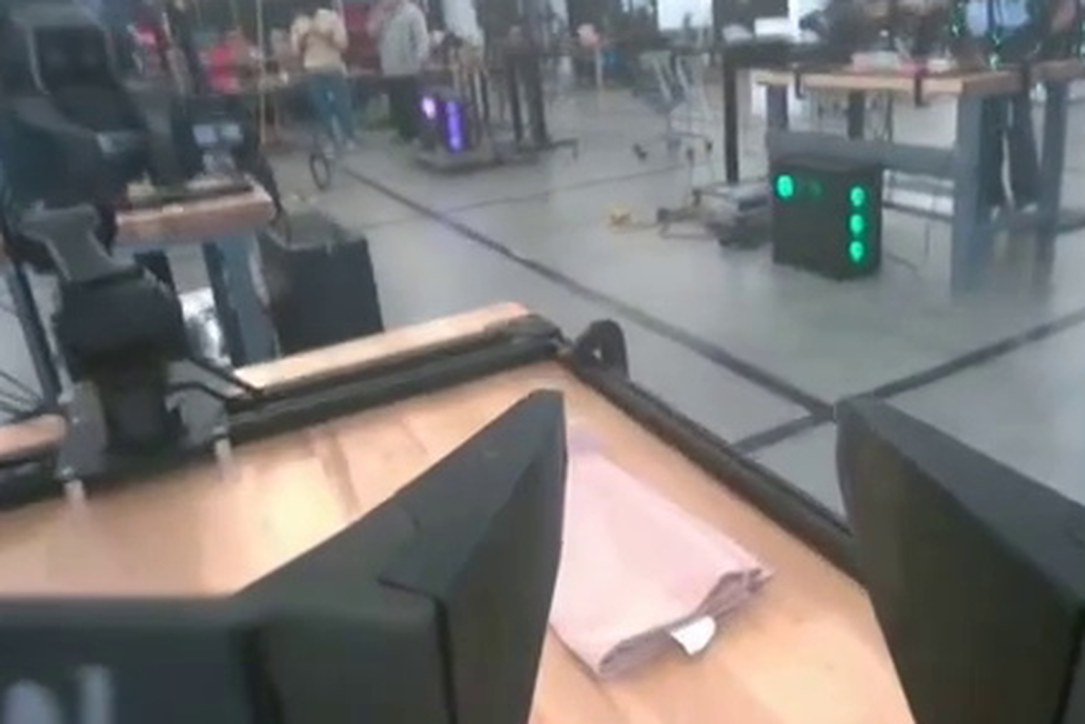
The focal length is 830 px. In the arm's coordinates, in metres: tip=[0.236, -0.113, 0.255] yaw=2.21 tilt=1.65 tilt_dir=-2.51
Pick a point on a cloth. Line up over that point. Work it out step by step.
Cloth: pixel (656, 575)
Going straight down, the gripper lands: below the picture
Error right in the picture ≈ -0.014 m
Error up in the picture ≈ 0.311 m
Picture right, in the arm's axes = (cos(yaw), sin(yaw)) = (cos(2.21), sin(2.21)) = (-0.597, 0.803)
Picture up, in the arm's axes = (-sin(yaw), cos(yaw)) = (-0.803, -0.597)
Move = error right × picture right + error up × picture up = -0.014 × (-0.597, 0.803) + 0.311 × (-0.803, -0.597) = (-0.241, -0.197) m
Goal = tip + move = (0.236, -0.113) + (-0.241, -0.197) = (-0.005, -0.310) m
Length of the move = √((-0.241)² + (-0.197)²) = 0.311 m
Lined up before moving (within 0.02 m)? 0.311 ≥ 0.02, so no
